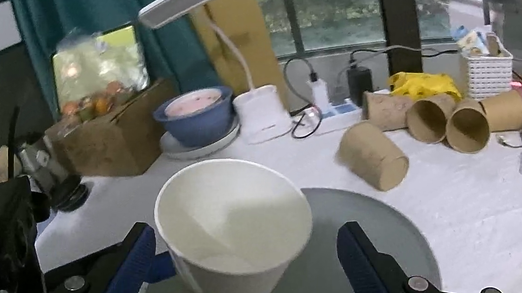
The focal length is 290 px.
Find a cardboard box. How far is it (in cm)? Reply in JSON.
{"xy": [116, 144], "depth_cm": 52.0}
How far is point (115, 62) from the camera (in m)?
0.586
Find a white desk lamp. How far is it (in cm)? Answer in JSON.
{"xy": [264, 117], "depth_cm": 57.7}
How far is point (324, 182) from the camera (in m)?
0.402
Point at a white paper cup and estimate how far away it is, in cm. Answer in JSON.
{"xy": [235, 199], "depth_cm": 14.7}
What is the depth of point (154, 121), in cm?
60.4
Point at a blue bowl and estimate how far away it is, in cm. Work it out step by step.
Position in the image: (197, 129)
Edge pixels: (165, 128), (232, 111)
Size in pixels = √((232 − 165)² + (128 − 111)²) = 69 px
Real size ≈ 13.7 cm
Distance from the camera = focal length × real size ÷ size in pixels = 290 × 13.7 ÷ 69 = 57.6 cm
